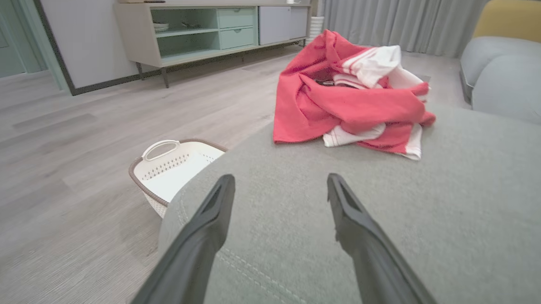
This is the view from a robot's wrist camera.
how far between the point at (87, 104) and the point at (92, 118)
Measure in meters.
0.26 m
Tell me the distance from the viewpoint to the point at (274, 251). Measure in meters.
0.18 m
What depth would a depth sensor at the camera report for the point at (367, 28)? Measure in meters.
3.35 m
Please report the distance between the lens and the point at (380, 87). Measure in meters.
0.29 m
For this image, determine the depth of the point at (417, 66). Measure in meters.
2.34 m
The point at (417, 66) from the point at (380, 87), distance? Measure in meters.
2.60 m
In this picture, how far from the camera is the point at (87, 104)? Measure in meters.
1.43 m
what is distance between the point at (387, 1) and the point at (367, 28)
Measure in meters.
0.40 m
